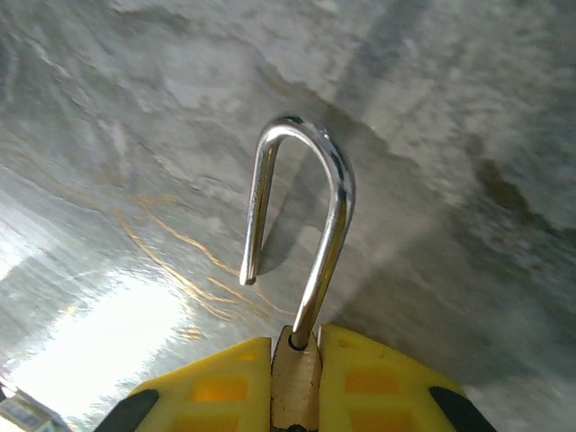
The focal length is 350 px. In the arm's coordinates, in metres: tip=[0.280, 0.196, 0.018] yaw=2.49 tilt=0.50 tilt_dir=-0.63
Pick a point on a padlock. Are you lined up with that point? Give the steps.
Padlock: pixel (294, 389)
Going straight down, the gripper lands at: (302, 335)
Gap right in the image ≈ 0.009 m (as if seen from straight overhead; perspective puts the point's pixel left of the landing spot)
Gap up in the image ≈ 0.011 m (as if seen from straight overhead; perspective puts the point's pixel below the landing spot)
Image right, in the arm's axes = (cos(yaw), sin(yaw)) = (cos(2.49), sin(2.49)) = (-0.795, 0.606)
Image up, in the arm's axes = (-sin(yaw), cos(yaw)) = (-0.606, -0.795)
Move = gap right × image right + gap up × image up = 0.009 × (-0.795, 0.606) + 0.011 × (-0.606, -0.795) = (-0.014, -0.003) m
Target = tip + move = (0.280, 0.196) + (-0.014, -0.003) = (0.266, 0.193) m
Distance to move = √((-0.014)² + (-0.003)²) = 0.014 m
Lined up (within 0.02 m)? 0.014 < 0.02, so yes
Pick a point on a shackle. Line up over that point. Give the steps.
Shackle: pixel (338, 214)
Going straight down, the gripper lands at: (302, 335)
Gap right in the image ≈ 0.013 m
Gap up in the image ≈ 0.047 m
Image right, in the arm's axes = (cos(yaw), sin(yaw)) = (cos(2.49), sin(2.49)) = (-0.795, 0.606)
Image up, in the arm's axes = (-sin(yaw), cos(yaw)) = (-0.606, -0.795)
Move = gap right × image right + gap up × image up = 0.013 × (-0.795, 0.606) + 0.047 × (-0.606, -0.795) = (-0.039, -0.029) m
Target = tip + move = (0.280, 0.196) + (-0.039, -0.029) = (0.241, 0.167) m
Distance to move = √((-0.039)² + (-0.029)²) = 0.049 m
Lined up to begin with (within 0.02 m)? 0.049 ≥ 0.02, so no
